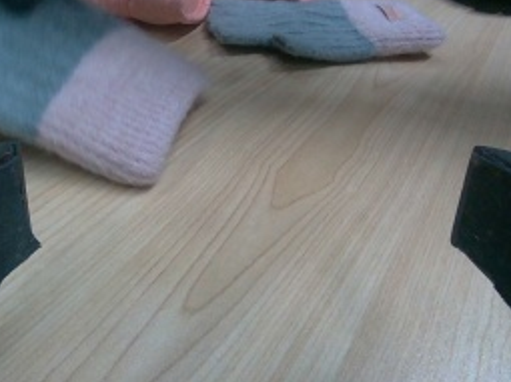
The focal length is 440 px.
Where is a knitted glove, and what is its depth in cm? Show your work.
Pixel: (323, 29)
Edges: (209, 27), (443, 32)
Size in the image = √((443 − 209)² + (32 − 27)²) = 234 px
True size ≈ 15.9 cm
Depth = focal length × true size ÷ size in the image = 440 × 15.9 ÷ 234 = 29.9 cm
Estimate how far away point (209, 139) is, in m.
0.214
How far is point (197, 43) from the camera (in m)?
0.300
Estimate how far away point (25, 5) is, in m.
0.185
